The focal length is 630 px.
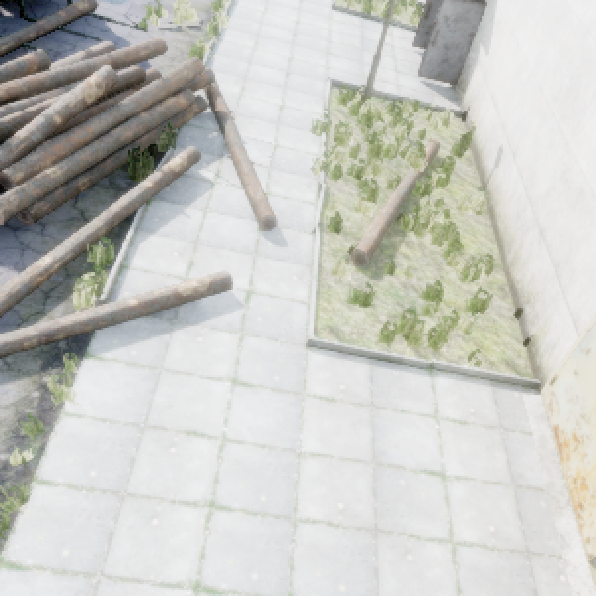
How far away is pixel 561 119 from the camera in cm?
1131

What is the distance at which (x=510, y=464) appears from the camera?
8.58 m

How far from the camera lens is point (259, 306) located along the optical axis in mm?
10074

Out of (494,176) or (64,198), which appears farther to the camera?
(494,176)

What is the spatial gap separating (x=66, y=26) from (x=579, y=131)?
12299 mm

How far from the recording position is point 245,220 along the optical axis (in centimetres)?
1181

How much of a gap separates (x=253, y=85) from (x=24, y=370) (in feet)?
33.7

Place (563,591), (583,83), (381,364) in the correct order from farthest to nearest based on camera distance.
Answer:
(583,83) → (381,364) → (563,591)

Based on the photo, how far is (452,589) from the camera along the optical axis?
22.8ft

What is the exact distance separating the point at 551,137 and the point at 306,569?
8806 mm

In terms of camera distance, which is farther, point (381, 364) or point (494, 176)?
point (494, 176)

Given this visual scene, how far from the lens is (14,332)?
830cm

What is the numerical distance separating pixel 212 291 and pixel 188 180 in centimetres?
338

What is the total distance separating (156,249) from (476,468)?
611 cm

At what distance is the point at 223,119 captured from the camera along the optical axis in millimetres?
13875

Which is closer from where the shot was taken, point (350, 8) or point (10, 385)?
point (10, 385)

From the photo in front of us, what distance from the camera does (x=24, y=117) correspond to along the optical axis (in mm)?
11113

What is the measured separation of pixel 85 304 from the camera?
9301mm

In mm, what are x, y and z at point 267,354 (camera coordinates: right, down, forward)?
(-425, 870, 9306)

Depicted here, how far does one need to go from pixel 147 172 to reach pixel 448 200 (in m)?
6.33

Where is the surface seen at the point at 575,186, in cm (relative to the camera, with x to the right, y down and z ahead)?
(449, -175, 1021)

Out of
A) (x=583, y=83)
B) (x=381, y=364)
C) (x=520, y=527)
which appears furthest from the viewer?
(x=583, y=83)

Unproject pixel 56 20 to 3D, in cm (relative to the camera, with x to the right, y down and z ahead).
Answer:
(-544, -619, 1559)
